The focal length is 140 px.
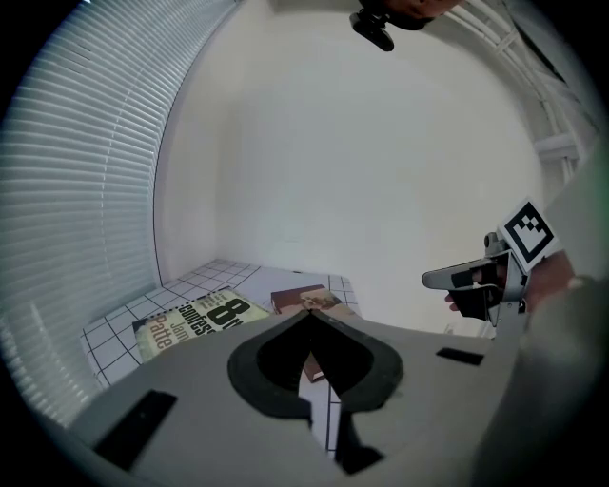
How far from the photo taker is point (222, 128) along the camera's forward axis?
499mm

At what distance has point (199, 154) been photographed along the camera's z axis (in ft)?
1.389

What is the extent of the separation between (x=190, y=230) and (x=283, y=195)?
0.380 metres

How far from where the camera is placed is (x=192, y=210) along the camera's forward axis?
0.449 m

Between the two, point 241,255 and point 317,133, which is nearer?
point 317,133

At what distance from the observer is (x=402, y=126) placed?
446 millimetres

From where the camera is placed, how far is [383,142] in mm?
471

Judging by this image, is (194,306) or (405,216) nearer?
(194,306)

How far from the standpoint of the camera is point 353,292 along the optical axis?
1.486ft

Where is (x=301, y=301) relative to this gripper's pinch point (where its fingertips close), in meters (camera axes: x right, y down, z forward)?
(-0.020, 0.092, 0.224)

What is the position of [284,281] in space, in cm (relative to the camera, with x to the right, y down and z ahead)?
(-7.9, 13.8, 49.6)

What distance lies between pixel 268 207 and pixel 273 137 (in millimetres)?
299

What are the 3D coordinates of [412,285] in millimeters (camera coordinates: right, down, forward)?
(485, 200, 554)

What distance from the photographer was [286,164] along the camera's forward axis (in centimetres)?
52.4

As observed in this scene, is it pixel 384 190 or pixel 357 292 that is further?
pixel 357 292

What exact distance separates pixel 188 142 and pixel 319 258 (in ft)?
2.168

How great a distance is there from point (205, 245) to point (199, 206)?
0.164 metres

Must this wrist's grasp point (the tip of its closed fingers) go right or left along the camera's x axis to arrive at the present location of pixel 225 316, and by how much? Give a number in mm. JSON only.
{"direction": "left", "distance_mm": 166}

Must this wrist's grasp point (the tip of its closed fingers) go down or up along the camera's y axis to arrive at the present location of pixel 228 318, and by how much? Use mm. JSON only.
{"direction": "down", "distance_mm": 95}

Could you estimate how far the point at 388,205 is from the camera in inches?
20.21

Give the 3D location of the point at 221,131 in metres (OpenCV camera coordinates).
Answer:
(-0.385, -0.502, 0.498)

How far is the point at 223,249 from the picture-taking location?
611mm

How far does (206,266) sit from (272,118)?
68.7 centimetres

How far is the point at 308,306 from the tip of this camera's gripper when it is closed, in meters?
0.228

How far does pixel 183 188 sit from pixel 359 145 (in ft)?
2.199
